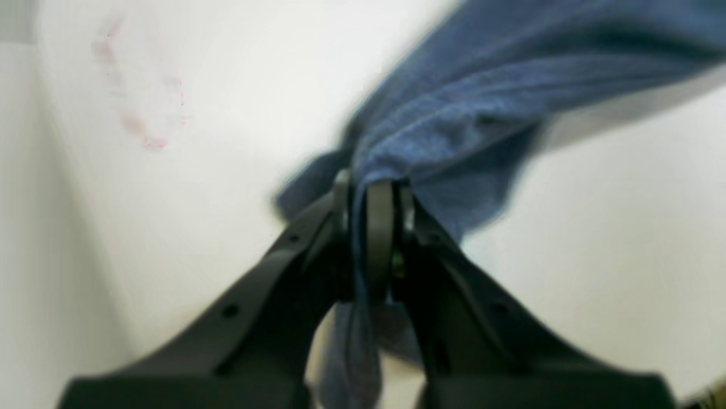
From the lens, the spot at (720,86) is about 134 mm away.
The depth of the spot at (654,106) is 147 mm.
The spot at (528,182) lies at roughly 175 mm from the camera.
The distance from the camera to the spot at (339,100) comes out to 236 mm.
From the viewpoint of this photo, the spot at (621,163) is 157 mm away.
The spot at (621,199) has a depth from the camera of 159 mm.
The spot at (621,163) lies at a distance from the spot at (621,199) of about 18 mm.
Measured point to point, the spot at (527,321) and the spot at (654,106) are 155 mm apart.
